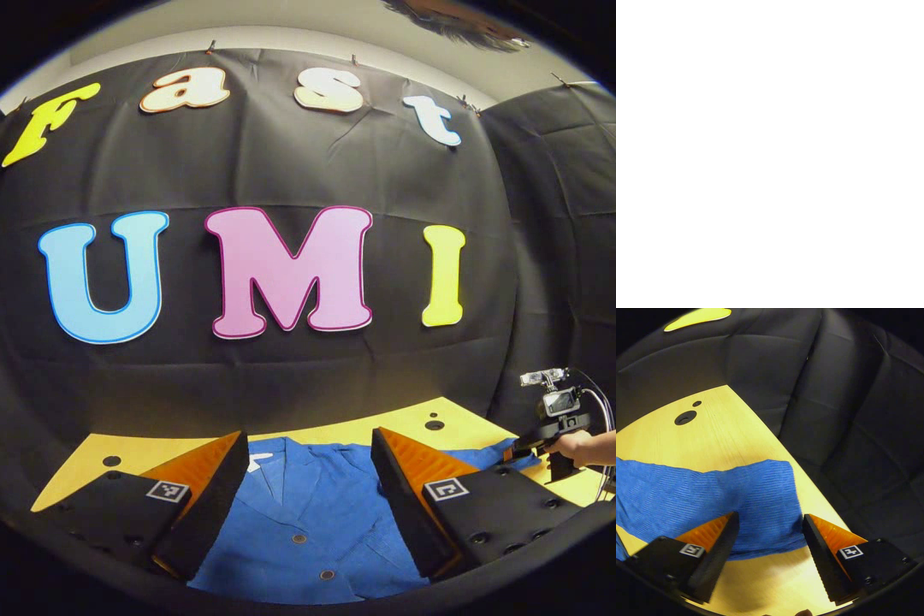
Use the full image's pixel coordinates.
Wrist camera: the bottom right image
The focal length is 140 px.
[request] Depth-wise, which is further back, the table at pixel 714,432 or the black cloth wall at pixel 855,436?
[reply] That would be the black cloth wall.
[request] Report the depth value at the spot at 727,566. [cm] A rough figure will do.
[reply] Its depth is about 10 centimeters.
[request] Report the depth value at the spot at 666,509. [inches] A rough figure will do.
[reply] It's roughly 5 inches from the lens.
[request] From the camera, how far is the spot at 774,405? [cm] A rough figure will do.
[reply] 59 centimeters, roughly.
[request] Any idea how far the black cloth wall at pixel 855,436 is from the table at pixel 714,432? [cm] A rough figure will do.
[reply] About 61 centimeters, straight-line.
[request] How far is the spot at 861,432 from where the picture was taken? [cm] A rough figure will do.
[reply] The depth is 52 centimeters.
